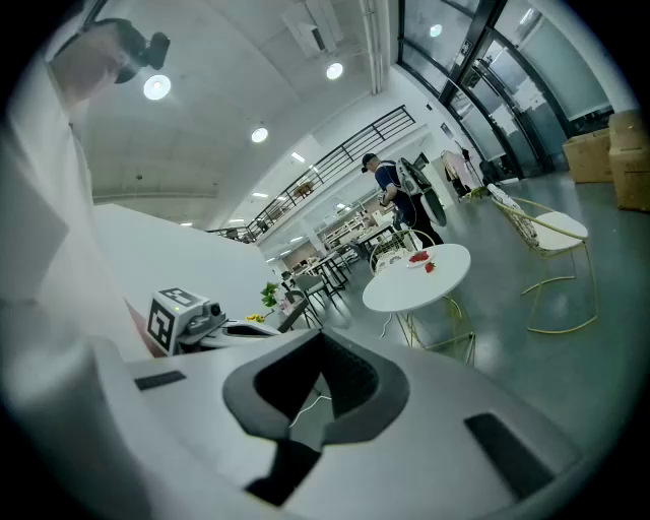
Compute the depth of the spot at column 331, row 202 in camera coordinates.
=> 5178 mm
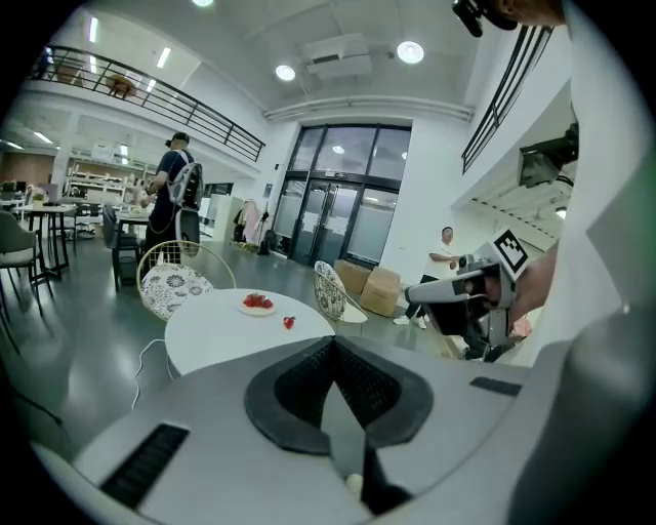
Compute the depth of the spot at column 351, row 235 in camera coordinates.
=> 3938 mm
